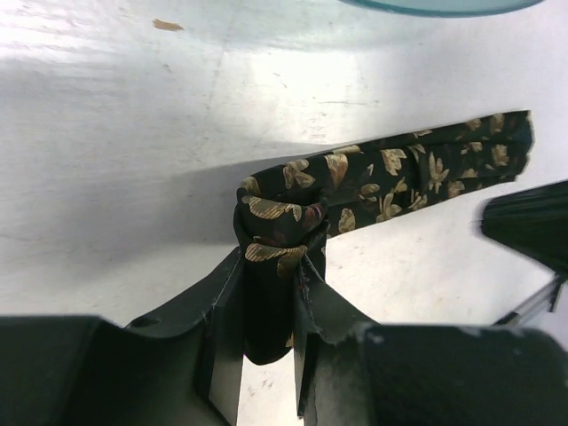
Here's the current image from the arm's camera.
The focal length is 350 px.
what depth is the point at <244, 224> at ~12.6 cm
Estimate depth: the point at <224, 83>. ~17.3 cm
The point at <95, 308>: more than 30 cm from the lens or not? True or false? false
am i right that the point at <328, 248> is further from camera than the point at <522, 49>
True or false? false
